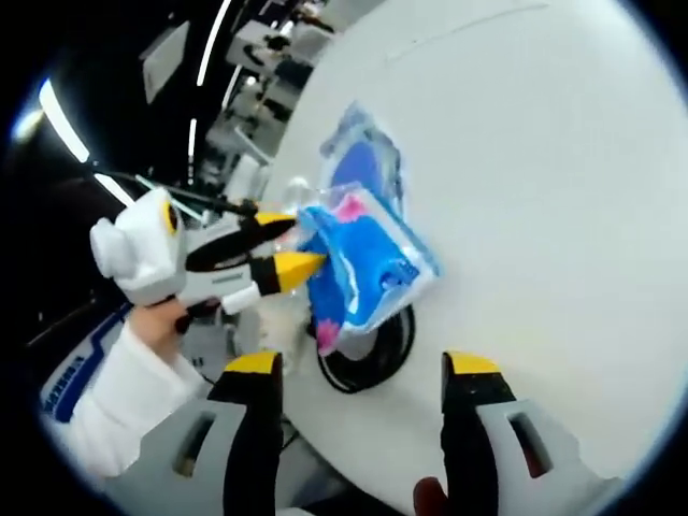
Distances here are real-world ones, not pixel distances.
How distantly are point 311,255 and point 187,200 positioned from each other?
64.4 centimetres

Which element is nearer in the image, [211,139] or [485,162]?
[485,162]

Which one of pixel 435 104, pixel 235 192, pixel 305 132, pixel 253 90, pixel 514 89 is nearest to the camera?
pixel 514 89

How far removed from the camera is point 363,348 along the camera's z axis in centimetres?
18.8

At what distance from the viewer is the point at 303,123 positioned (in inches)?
19.82

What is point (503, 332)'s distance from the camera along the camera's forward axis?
0.11 meters

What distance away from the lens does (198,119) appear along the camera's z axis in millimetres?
3008

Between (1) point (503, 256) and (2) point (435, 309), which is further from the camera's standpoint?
(2) point (435, 309)

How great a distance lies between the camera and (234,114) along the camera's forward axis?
131.56 inches

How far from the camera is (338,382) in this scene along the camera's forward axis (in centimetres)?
20.2

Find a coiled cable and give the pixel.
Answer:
[374,353]

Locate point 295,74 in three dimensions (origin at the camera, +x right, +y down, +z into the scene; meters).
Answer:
(-0.864, -2.472, 2.378)

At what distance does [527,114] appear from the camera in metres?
0.11

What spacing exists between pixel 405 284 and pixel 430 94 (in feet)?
0.67

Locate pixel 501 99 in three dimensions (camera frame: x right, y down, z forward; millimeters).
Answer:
(121, -128, 130)

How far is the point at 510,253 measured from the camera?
4.62 inches

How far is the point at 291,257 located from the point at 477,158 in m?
0.17
